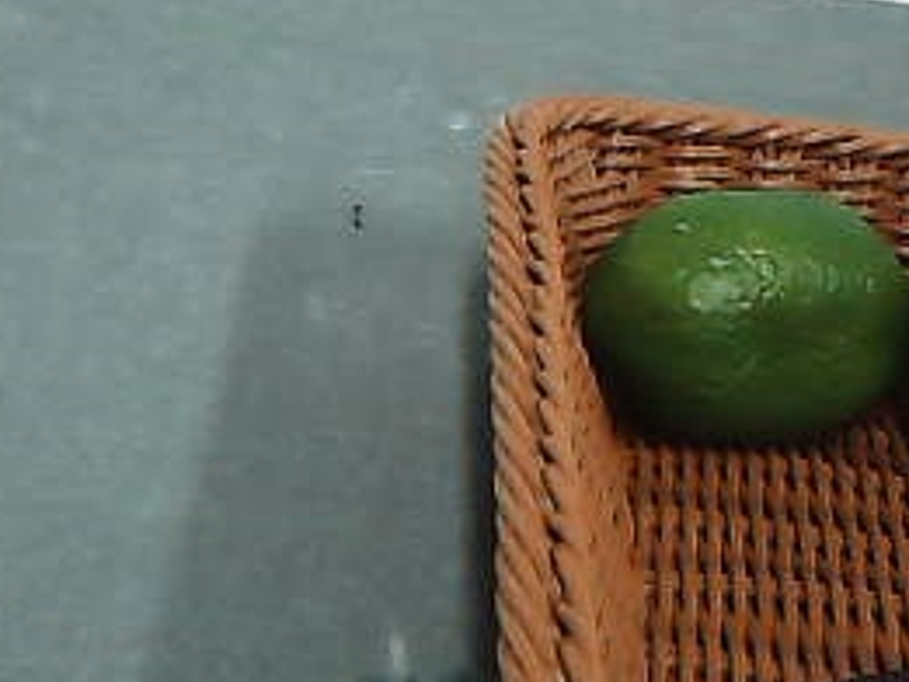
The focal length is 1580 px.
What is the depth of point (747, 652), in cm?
30.9
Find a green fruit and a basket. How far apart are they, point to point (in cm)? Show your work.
Green fruit: at (747, 314), depth: about 34.1 cm
Basket: at (677, 582), depth: about 32.4 cm
Difference across the image: about 5.8 cm
Depth difference = 34.1 - 32.4 = 1.7 cm
Total distance = sqrt(difference across the image^2 + depth difference^2) = sqrt(5.8^2 + 1.7^2) = 6.0 cm
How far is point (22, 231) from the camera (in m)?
0.440
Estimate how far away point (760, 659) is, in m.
0.308
